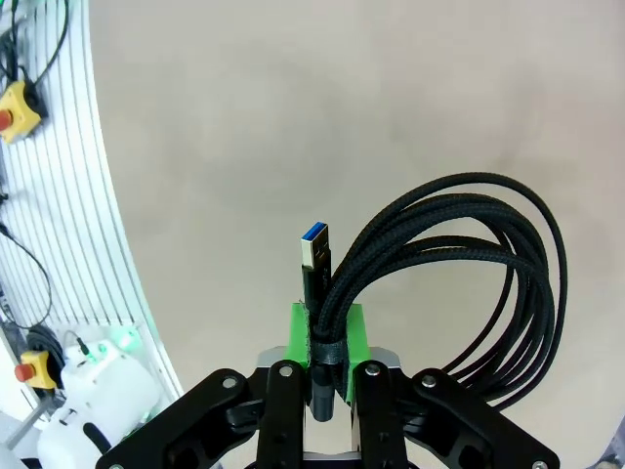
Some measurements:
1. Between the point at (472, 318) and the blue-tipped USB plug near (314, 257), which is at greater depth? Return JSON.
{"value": "point at (472, 318)"}
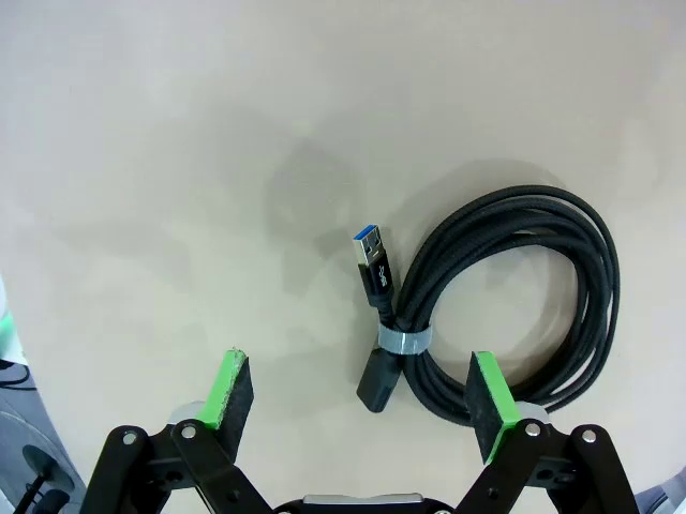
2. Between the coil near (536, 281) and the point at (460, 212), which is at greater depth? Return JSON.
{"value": "coil near (536, 281)"}
